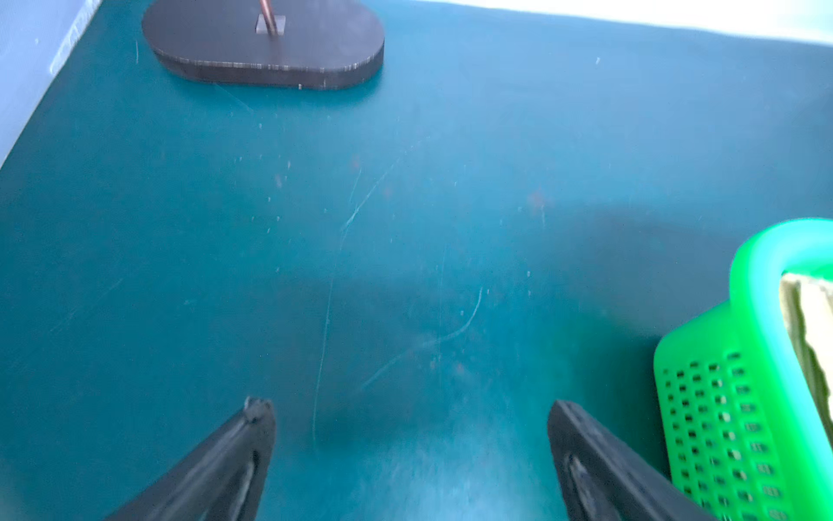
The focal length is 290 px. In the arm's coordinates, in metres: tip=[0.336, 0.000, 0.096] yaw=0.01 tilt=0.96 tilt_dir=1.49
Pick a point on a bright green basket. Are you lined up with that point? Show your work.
Bright green basket: pixel (750, 454)
Spot straight below the gripper: (393, 417)
Offset right in the picture ~ 0.149 m
Offset up in the picture ~ -0.013 m
Picture right, in the arm's axes = (cos(yaw), sin(yaw)) = (cos(0.01), sin(0.01)) = (1.000, 0.010)
Picture up, in the arm's axes = (-sin(yaw), cos(yaw)) = (-0.010, 1.000)
Move = offset right * picture right + offset up * picture up = 0.149 * (1.000, 0.010) + (-0.013) * (-0.010, 1.000) = (0.149, -0.012) m
Goal = tip + move = (0.336, 0.000) + (0.149, -0.012) = (0.485, -0.012) m
Length of the move = sqrt(0.149**2 + (-0.012)**2) = 0.149 m
Lined up (within 0.02 m)? 0.149 >= 0.02, so no
